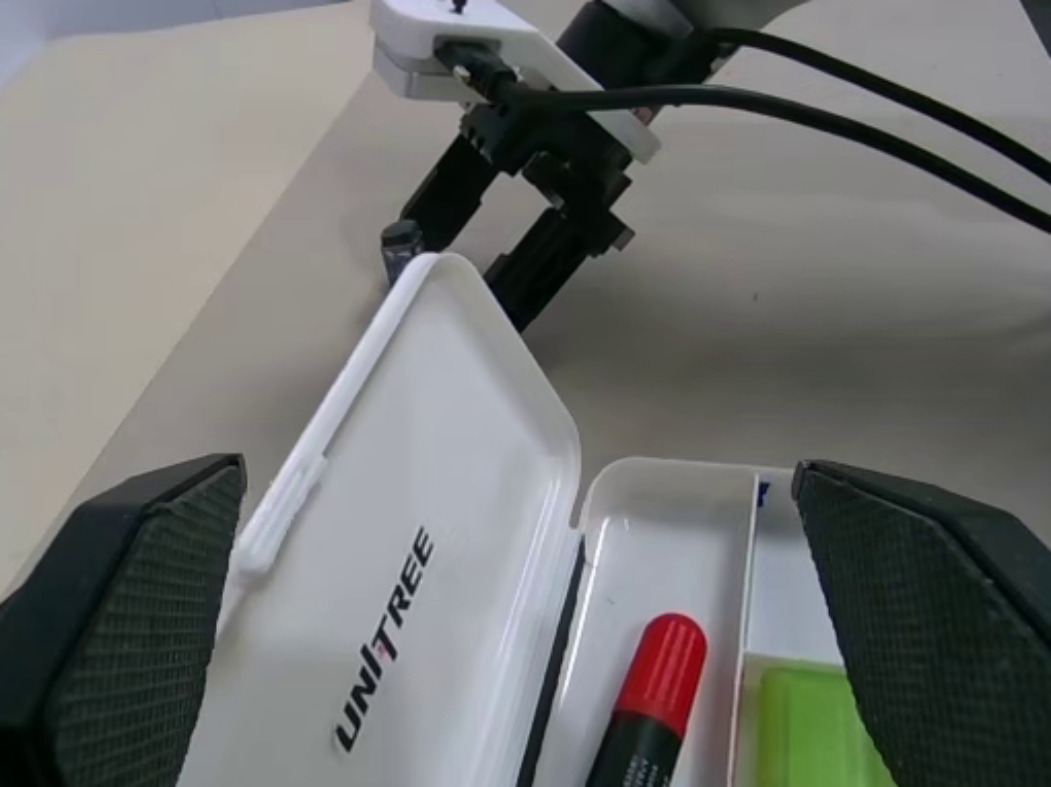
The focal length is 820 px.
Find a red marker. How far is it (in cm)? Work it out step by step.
Position in the image: (625, 750)
Edges: (596, 757), (668, 783)
Span in pixels = sqrt((668 - 596)**2 + (783 - 757)**2) = 77 px
Physical span ~ 1.7 cm
Distance from the camera = focal length * physical span / span in pixels = 820 * 1.7 / 77 = 18.1 cm
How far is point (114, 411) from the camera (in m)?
0.35
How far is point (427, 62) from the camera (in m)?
0.27
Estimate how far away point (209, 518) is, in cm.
9.0
